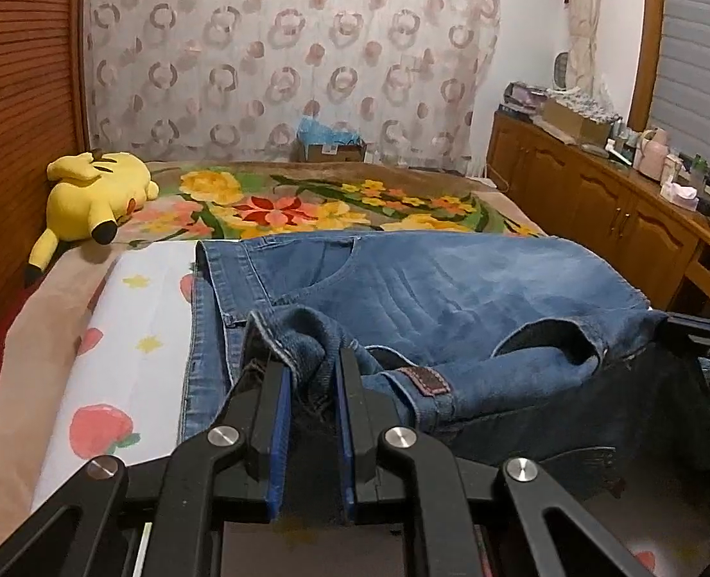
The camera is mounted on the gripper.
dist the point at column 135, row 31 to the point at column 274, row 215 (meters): 1.3
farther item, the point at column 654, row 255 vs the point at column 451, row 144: point at column 451, row 144
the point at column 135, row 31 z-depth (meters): 1.4
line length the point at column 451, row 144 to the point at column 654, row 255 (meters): 1.3
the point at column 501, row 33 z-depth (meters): 1.8
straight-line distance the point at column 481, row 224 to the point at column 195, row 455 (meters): 1.3
